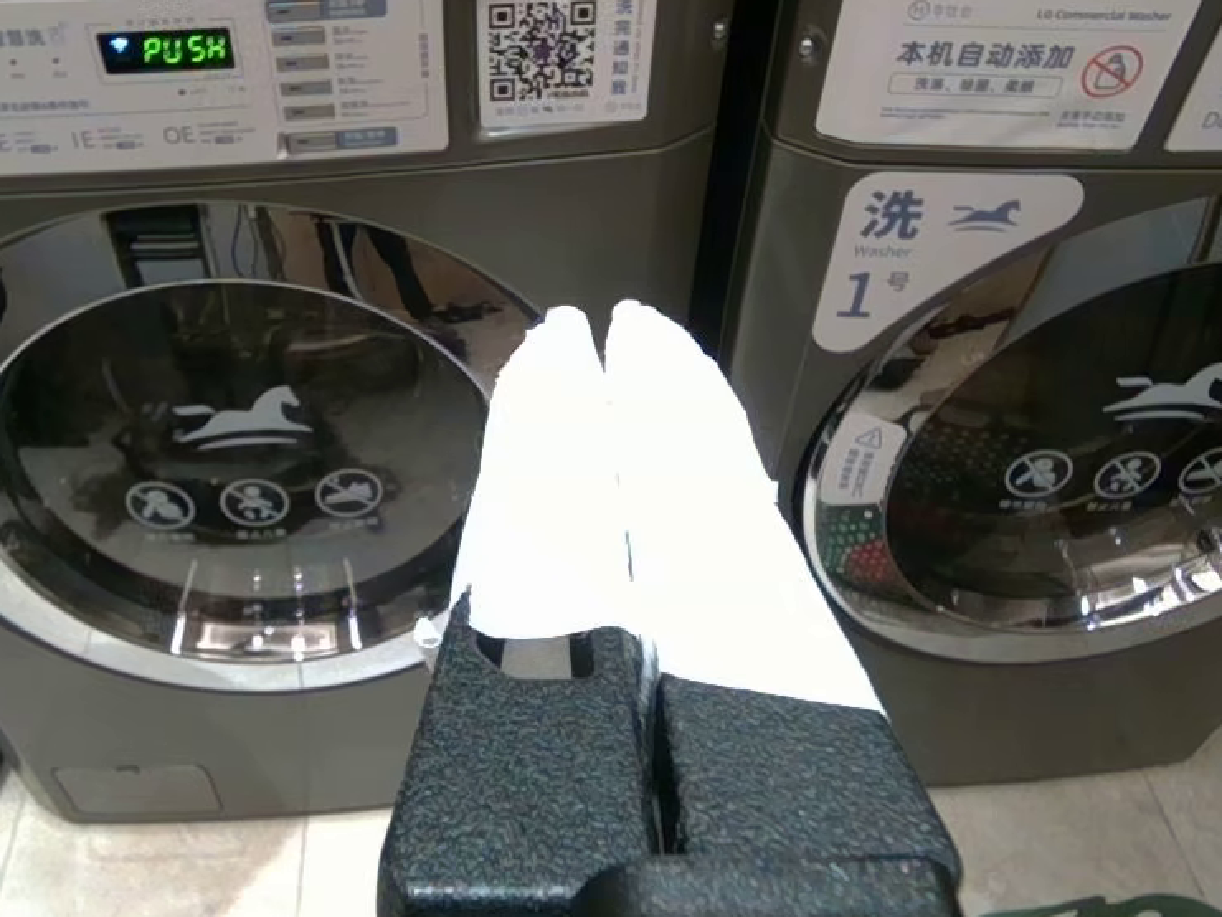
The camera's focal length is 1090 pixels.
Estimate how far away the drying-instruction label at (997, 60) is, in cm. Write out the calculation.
Real span ≈ 19.4 cm
Endpoints: (830, 55), (1170, 67)
Apparent span = √((1170 − 830)² + (67 − 55)²) = 340 px
Depth = focal length × real span ÷ apparent span = 1090 × 19.4 ÷ 340 = 62.2 cm
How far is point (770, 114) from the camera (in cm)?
68.0
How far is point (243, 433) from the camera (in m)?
0.818
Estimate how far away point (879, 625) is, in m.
1.005
